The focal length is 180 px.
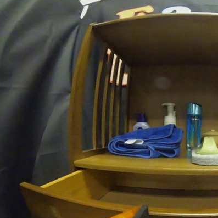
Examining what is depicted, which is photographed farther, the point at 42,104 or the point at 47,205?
the point at 42,104

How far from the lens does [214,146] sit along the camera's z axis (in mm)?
300

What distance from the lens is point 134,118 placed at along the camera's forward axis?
0.713 meters

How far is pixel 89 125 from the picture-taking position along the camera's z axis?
1.052 meters

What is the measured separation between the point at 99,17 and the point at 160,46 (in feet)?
3.460

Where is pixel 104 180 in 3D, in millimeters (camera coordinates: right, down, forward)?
(-25, 217, 462)

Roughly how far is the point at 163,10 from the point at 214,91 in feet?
3.087

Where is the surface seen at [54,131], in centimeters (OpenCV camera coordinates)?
(-35.0, 14.2, 108.8)

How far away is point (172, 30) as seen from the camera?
43.4 centimetres

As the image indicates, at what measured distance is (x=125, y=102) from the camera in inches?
27.99

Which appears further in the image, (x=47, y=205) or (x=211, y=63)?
(x=211, y=63)

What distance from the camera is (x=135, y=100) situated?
724 mm

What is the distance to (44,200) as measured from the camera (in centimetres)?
23.3

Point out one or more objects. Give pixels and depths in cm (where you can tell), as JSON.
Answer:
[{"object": "small capped bottle", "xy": [140, 122], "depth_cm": 65.9}, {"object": "drawer", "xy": [191, 207]}, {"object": "folded blue towel", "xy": [148, 142], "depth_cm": 43.5}, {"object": "cabinet", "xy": [83, 91], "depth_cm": 44.5}, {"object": "pump bottle", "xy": [170, 114], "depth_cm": 61.8}, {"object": "tall blue bottle", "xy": [193, 125], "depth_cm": 55.1}]

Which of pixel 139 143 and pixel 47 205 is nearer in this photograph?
pixel 47 205

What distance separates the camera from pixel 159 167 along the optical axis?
1.023 ft

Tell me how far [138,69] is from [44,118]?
0.675 metres

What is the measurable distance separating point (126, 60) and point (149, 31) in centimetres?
23.0
